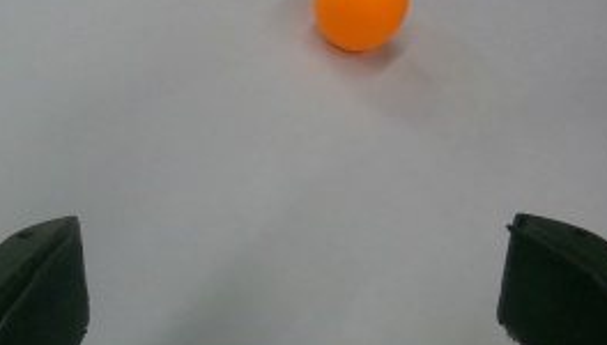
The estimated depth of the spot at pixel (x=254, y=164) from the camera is 18.6 cm.
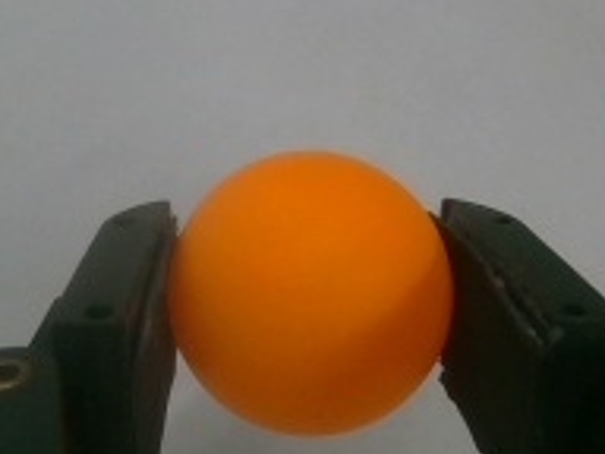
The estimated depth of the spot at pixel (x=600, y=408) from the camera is 7.3 cm.
